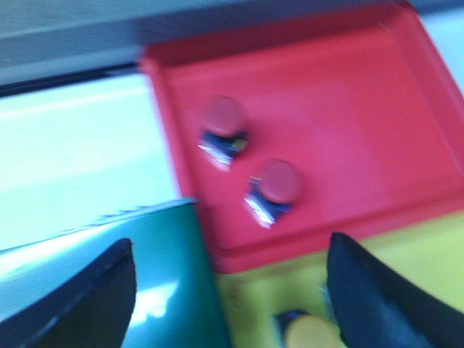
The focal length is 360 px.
the red button at (280, 184) width (real) ... 3.4 centimetres
lens-to-yellow button at (308, 331) distance ... 26.4 centimetres
camera-nearest of the red tray and the red button at (280, 184) ... The red button
